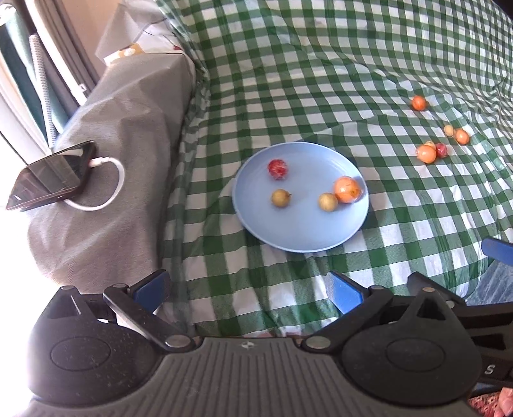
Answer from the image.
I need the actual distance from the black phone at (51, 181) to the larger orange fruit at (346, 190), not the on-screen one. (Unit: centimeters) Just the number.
38.9
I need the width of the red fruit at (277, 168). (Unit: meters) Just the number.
0.031
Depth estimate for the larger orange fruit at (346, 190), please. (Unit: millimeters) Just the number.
319
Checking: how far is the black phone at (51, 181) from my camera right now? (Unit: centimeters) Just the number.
20.9
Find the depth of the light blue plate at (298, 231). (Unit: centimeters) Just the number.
32.4
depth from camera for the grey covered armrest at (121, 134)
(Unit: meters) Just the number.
0.277
